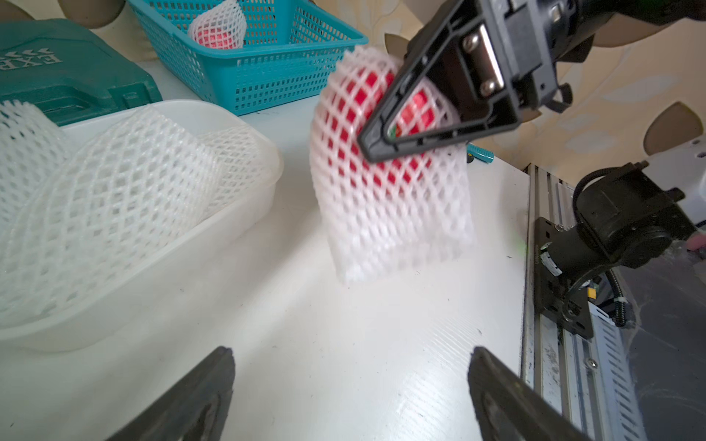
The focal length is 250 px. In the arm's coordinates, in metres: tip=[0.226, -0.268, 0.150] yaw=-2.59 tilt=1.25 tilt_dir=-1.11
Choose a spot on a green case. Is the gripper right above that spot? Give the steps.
Green case: pixel (62, 71)
Where the gripper would land: (307, 417)
Error right in the image ≈ -0.318 m
Error up in the image ≈ 0.275 m
Image right, in the arm's axes = (cos(yaw), sin(yaw)) = (cos(-2.59), sin(-2.59)) = (-0.852, -0.524)
Image up, in the arm's axes = (-sin(yaw), cos(yaw)) = (0.524, -0.852)
Move = error right × image right + error up × image up = -0.318 × (-0.852, -0.524) + 0.275 × (0.524, -0.852) = (0.415, -0.068) m
Target = tip + move = (0.226, -0.268) + (0.415, -0.068) = (0.641, -0.336) m
Distance to move = √(0.415² + (-0.068)²) = 0.421 m
Lined up (within 0.02 m)? 0.421 ≥ 0.02, so no
